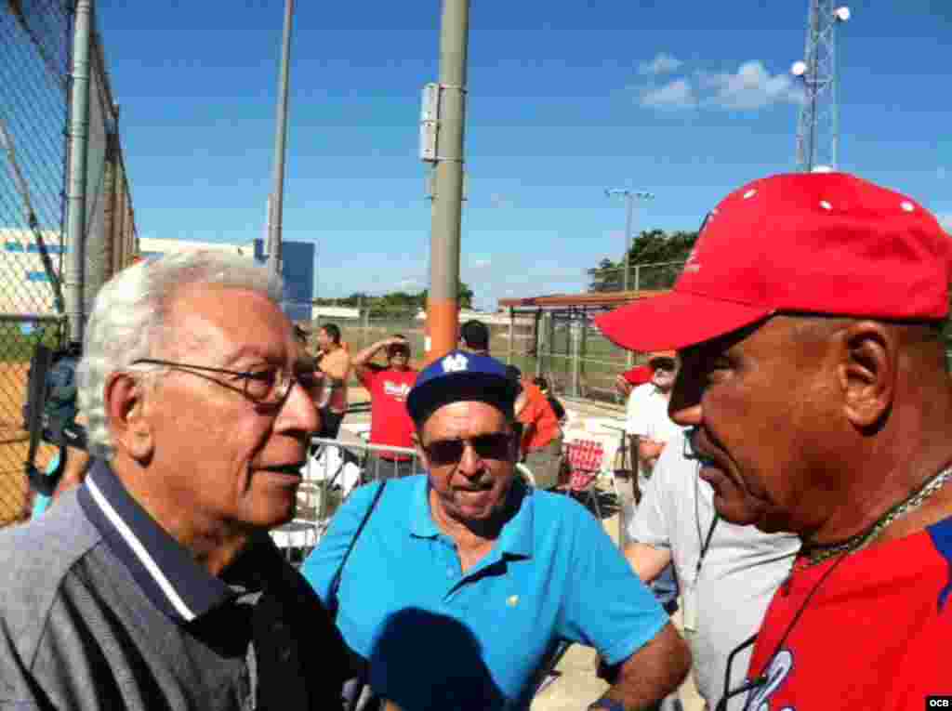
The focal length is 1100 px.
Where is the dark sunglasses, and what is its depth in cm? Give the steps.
Position in the image: (477, 443)
Endpoints: (427, 453), (511, 443)
Size in the image = sqrt((511 - 427)^2 + (453 - 443)^2) = 85 px
Physical size: about 13.7 cm
Distance from the camera = focal length * physical size / size in the image = 1100 * 13.7 / 85 = 177.3 cm
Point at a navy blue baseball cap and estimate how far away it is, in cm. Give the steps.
Position in the image: (462, 385)
Endpoints: (409, 393), (515, 381)
Size in the image = sqrt((515 - 409)^2 + (393 - 381)^2) = 107 px
Physical size: about 17.2 cm
Distance from the camera = focal length * physical size / size in the image = 1100 * 17.2 / 107 = 176.8 cm
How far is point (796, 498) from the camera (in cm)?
117.8
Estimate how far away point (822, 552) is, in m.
1.201
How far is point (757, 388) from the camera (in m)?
1.168
